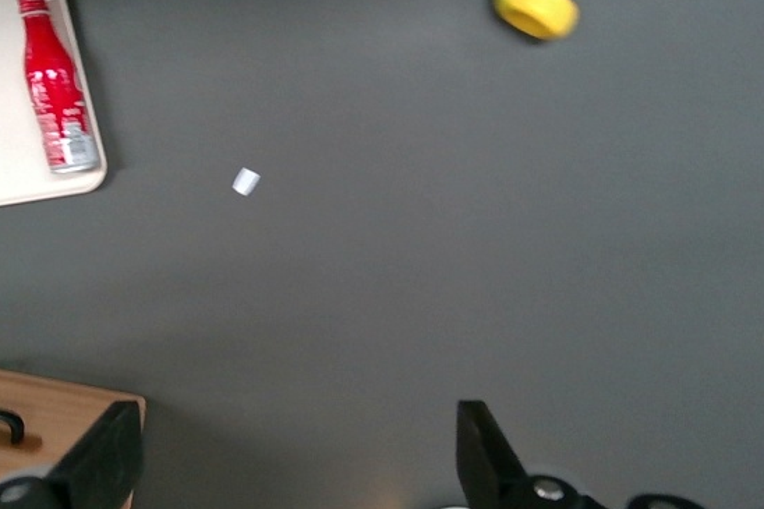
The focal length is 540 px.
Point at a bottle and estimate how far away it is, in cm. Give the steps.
Location: (56, 94)
Endpoints: (29, 88), (77, 75)
Apparent span = √((77 - 29)² + (88 - 75)²) = 50 px
Real span ≈ 5.3 cm
Distance from the camera = focal length × real span / apparent span = 540 × 5.3 / 50 = 57.2 cm
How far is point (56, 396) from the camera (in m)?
0.65
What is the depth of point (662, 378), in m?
0.71
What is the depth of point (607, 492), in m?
0.74
